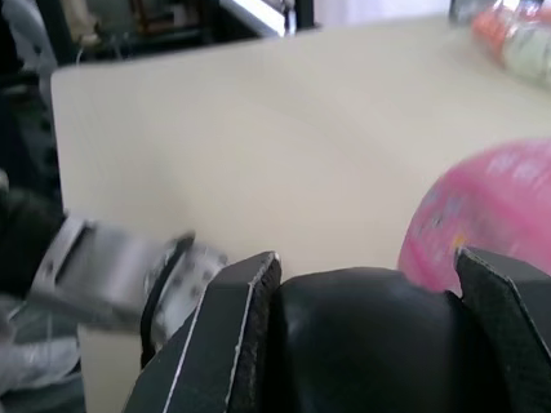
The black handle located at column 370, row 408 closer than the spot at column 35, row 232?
Yes.
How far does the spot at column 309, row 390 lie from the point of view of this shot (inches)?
It's 2.7 in away.
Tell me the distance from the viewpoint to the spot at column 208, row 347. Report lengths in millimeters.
Somewhere near 66 mm.
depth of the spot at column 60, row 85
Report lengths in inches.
31.2 in from the camera.
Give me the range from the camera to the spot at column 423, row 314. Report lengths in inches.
Close to 3.1 in.
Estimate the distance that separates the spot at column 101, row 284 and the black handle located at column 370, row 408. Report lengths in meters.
approx 0.272 m
